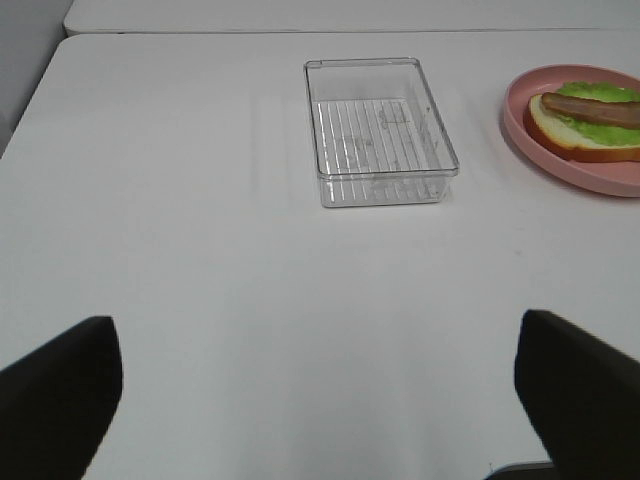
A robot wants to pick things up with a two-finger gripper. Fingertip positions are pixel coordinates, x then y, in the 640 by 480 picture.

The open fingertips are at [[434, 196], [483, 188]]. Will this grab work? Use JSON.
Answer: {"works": false, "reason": "finger_hits_object"}

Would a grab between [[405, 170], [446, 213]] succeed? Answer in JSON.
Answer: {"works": true}

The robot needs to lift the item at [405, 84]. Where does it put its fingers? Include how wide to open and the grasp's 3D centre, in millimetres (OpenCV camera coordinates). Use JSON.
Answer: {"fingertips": [[410, 131], [447, 125]], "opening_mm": 43, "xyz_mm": [120, -97, 534]}

